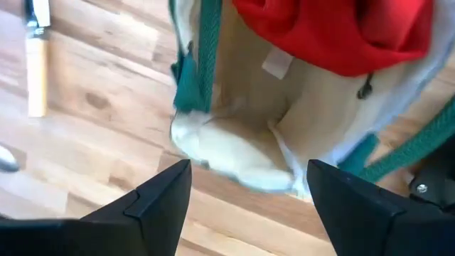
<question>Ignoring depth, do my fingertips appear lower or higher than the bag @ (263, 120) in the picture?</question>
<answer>lower</answer>
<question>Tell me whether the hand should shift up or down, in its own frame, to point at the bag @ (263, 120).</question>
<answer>down</answer>
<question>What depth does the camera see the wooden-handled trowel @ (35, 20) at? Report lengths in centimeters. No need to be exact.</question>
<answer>27 cm</answer>
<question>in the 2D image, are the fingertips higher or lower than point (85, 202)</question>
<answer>higher</answer>
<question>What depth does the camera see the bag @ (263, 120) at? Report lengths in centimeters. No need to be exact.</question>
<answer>27 cm</answer>
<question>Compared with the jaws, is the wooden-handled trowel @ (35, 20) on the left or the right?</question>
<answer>left</answer>
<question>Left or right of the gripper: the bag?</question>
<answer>right</answer>
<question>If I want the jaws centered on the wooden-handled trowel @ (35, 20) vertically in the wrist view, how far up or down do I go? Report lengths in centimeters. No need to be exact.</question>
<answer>up 8 cm</answer>
